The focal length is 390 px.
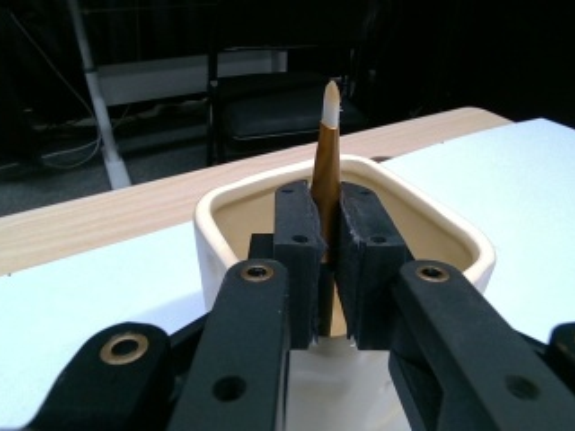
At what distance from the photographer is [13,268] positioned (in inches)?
11.20

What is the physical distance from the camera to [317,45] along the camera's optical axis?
0.919 meters

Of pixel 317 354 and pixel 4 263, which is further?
pixel 4 263

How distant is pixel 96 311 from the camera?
0.770 ft

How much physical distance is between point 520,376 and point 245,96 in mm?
1118

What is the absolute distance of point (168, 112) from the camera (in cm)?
205.4

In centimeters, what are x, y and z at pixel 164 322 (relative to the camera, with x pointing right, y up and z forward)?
(-7.2, -6.3, 23.0)

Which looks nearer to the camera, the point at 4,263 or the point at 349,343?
the point at 349,343

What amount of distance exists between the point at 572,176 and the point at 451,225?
34.0 cm

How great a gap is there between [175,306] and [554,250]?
0.279m

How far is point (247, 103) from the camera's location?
3.502 feet

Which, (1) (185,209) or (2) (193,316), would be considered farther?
(1) (185,209)

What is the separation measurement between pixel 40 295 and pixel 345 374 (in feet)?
0.744

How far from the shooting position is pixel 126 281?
0.835ft

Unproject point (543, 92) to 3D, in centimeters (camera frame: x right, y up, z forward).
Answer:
(69.8, 33.6, 104.0)

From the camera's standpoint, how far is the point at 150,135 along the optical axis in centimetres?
183.5

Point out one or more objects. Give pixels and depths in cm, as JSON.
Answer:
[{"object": "cup", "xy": [221, 203], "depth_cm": 14.4}]

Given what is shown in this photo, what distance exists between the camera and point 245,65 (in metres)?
1.560
